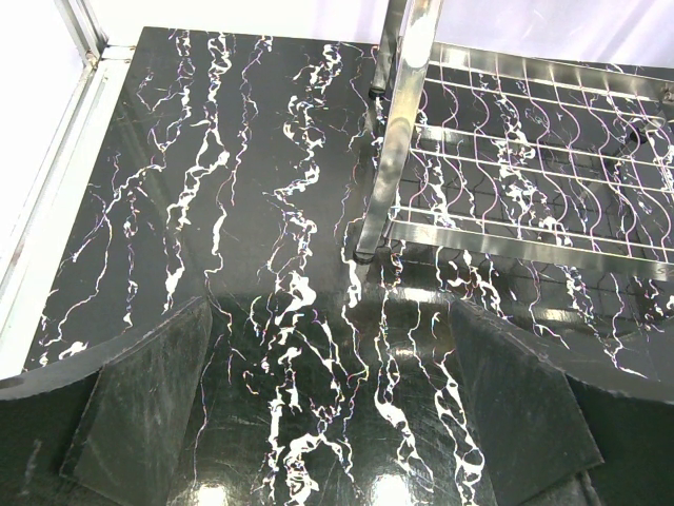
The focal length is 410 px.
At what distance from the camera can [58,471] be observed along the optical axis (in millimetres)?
67

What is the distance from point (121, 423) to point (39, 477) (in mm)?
21

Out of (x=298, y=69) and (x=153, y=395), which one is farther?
(x=298, y=69)

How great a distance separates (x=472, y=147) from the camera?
0.531 m

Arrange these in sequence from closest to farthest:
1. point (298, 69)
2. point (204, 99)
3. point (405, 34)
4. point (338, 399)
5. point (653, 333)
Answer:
point (405, 34) → point (338, 399) → point (653, 333) → point (204, 99) → point (298, 69)

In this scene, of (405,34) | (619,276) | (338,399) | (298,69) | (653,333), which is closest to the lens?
(405,34)

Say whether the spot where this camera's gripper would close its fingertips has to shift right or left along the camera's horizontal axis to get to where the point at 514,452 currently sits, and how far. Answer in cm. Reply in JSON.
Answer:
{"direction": "right", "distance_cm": 4.4}

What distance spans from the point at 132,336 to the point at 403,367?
0.312 m

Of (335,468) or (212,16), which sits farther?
(212,16)

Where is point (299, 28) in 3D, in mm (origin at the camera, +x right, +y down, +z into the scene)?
(-57, -335, 600)

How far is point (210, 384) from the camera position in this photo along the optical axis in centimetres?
35.7

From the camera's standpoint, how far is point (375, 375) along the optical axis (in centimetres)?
37.5

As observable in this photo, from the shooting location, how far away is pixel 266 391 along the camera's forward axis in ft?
1.178

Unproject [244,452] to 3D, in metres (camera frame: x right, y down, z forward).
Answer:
(-0.077, 0.160, 0.334)

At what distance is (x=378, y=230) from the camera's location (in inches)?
14.99

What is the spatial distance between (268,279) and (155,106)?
0.283 m

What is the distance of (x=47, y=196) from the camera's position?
1.462 ft

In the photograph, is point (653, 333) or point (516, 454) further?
point (653, 333)

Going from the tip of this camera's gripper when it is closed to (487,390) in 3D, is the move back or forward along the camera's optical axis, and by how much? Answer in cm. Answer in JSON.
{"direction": "back", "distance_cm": 3.4}

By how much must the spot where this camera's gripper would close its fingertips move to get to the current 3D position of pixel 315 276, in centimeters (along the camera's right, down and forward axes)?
(-2.2, 0.1, 26.9)

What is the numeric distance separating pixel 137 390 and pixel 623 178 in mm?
619

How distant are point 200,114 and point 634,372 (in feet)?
1.841

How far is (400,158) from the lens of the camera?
0.314 m

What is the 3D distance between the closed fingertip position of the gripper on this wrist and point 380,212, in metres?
0.223

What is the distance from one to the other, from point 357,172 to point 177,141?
218mm

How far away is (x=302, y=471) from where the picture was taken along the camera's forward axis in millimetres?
332

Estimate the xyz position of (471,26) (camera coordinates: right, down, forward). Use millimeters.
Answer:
(196, -339, 600)
